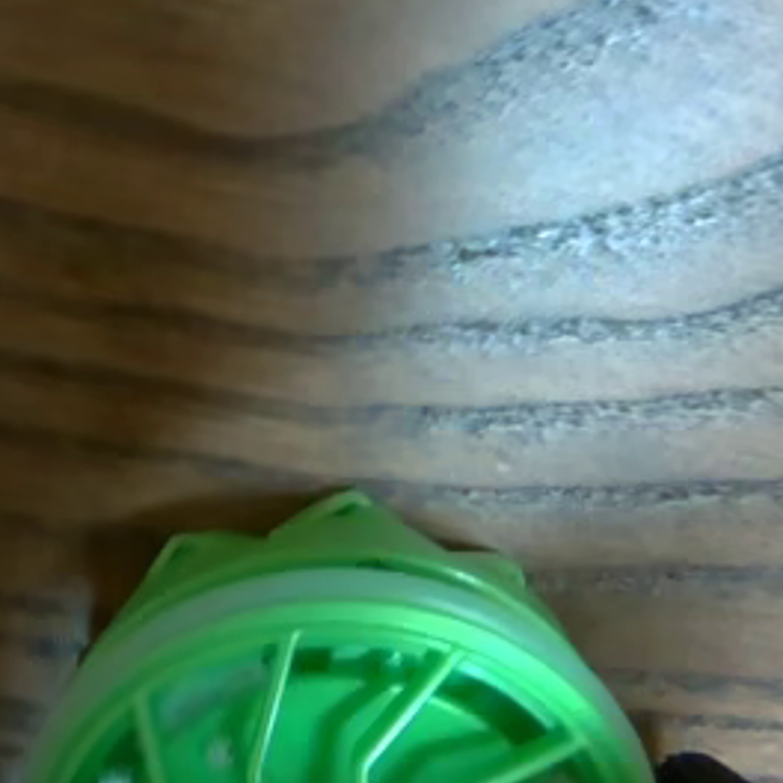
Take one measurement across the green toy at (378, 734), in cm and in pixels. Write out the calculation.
True span ≈ 4.4 cm
Endpoints: (45, 734), (633, 734)
Apparent span = 633 - 45 = 588 px
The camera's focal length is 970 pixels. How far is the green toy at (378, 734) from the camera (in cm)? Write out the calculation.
Depth = focal length × true span / apparent span = 970 × 4.4 / 588 = 7.3 cm
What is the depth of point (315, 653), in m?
0.07
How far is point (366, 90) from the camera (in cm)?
8.2
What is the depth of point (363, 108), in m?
0.08
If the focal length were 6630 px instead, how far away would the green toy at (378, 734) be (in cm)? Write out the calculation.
Depth = focal length × true span / apparent span = 6630 × 4.4 / 588 = 49.6 cm
